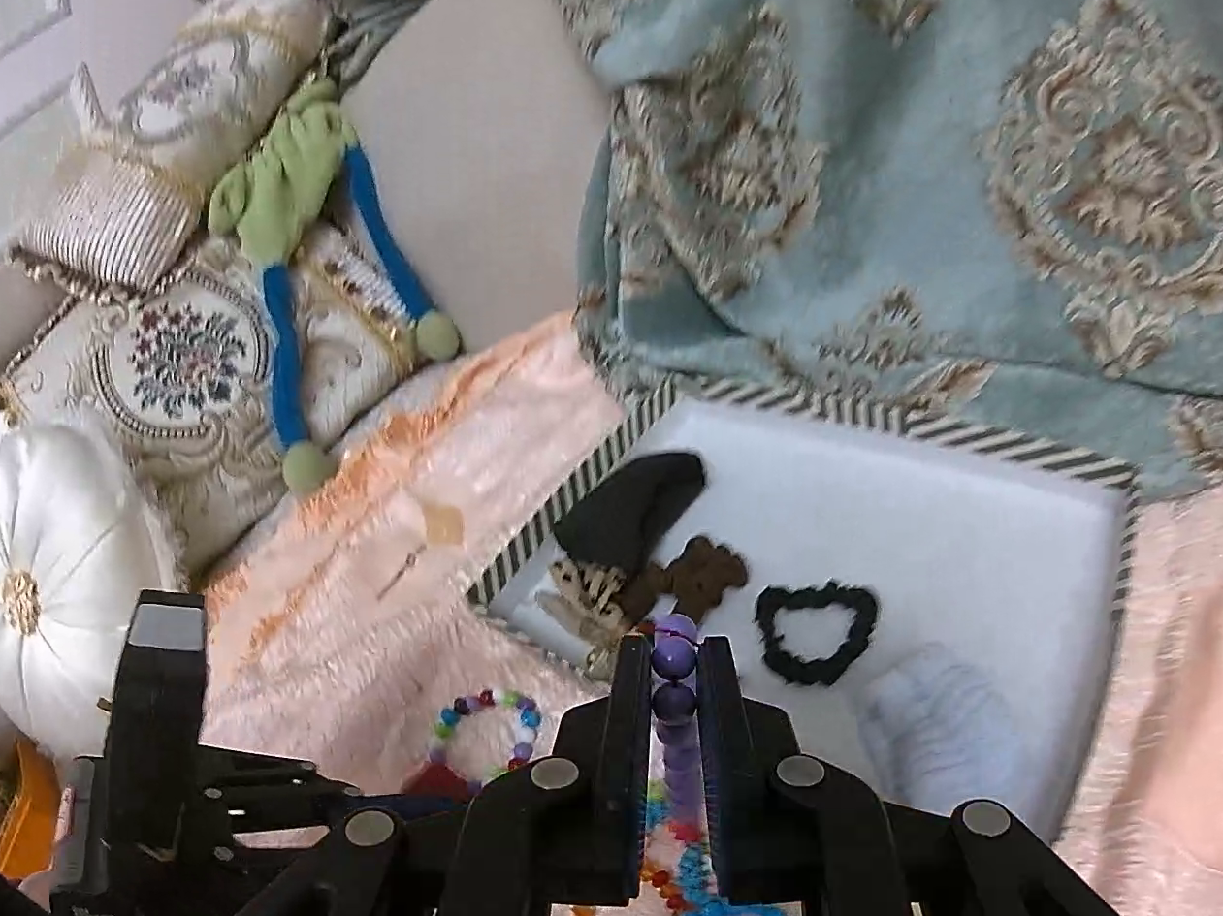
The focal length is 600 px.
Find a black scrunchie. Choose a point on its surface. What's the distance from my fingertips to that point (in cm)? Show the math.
Where the fingertips would meet: pixel (665, 670), depth ≈ 12.9 cm
Black scrunchie: pixel (861, 602), depth ≈ 28.2 cm
Ahead = object depth - fingertip depth = 28.2 - 12.9 = 15.3 cm
Right of the fingertips ≈ 9.9 cm
Down from the fingertips ≈ 1.2 cm
Total distance = sqrt(ahead^2 + right^2 + down^2) = sqrt(15.3^2 + 9.9^2 + 1.2^2) = 18.3 cm
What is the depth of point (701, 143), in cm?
41.2
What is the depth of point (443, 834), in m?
0.071
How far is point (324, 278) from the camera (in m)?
0.717
